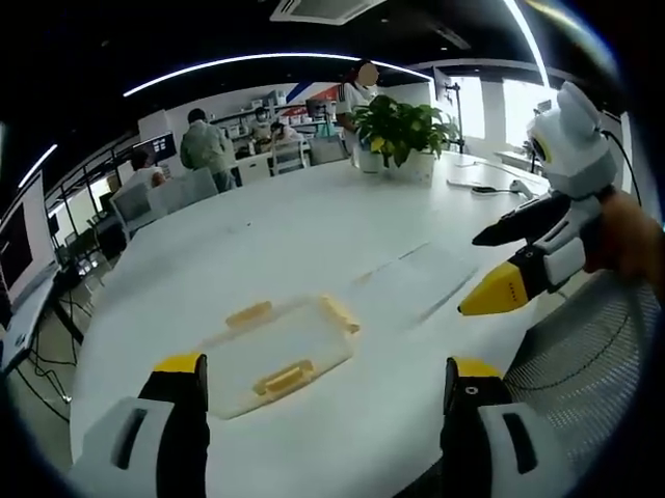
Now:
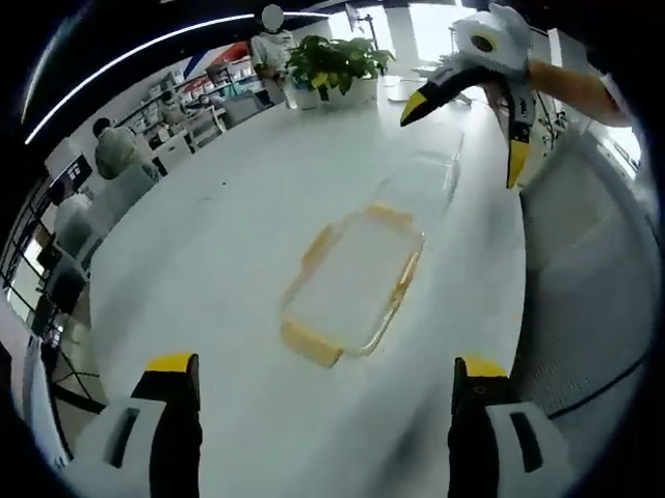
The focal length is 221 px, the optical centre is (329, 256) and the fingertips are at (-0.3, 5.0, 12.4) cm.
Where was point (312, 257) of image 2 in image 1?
[243, 322]
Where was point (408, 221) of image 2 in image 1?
[346, 331]
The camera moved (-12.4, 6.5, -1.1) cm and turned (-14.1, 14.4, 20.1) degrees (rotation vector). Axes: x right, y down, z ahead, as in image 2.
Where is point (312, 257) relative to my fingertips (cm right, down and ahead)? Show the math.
Same point in image 1: (243, 322)
Lens distortion: small
Corrected for the turn = (243, 322) rotated by (14.1, -14.4, -20.1) degrees = (201, 308)
Disparity in x = 201 - 312 = -111 px
Pixels from centre = 201 - 329 = -128 px
Depth = (focal length * move right - pixels from centre * move ahead) / disparity = (221 * (-12.4) - (-128) * (-1.1)) / (-111) = (-2740.4 - 140.8) / (-111) = -2881.2 / (-111) = 26.0 cm
Right of the camera = (x - centre x) * depth / focal length = (312 - 329) * 26.0 / 221 = -2.0 cm
Down from the camera = (y - centre y) * depth / focal length = (257 - 256) * 26.0 / 221 = 0.1 cm
Offset = (right, down, depth) - fingertips = (-2.0, 0.1, 26.0) - (-0.3, 5.0, 12.4) = (-1.7, -4.9, 13.6) cm
Is that point where the fingertips would close? no
